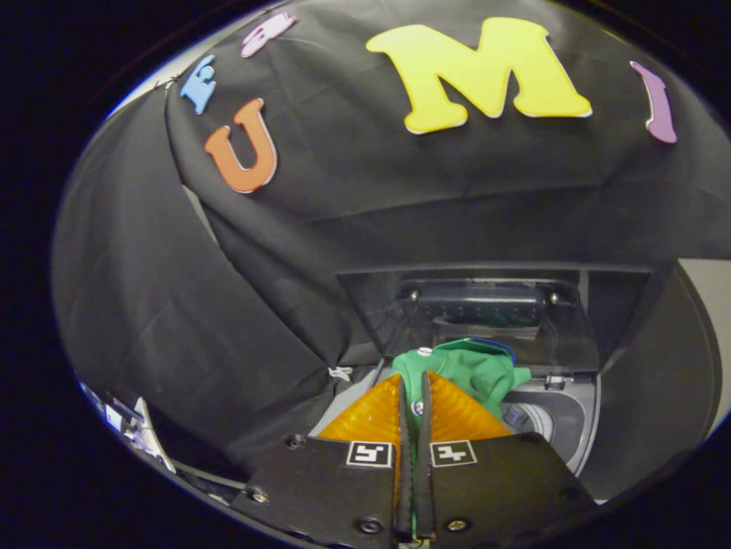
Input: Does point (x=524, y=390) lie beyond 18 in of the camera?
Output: No.
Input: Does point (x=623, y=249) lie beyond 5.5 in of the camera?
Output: Yes.
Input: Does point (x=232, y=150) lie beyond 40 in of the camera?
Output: No.
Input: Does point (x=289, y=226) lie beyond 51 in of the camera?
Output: No.
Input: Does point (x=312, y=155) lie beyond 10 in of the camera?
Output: Yes.
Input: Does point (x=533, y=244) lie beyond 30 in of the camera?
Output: No.
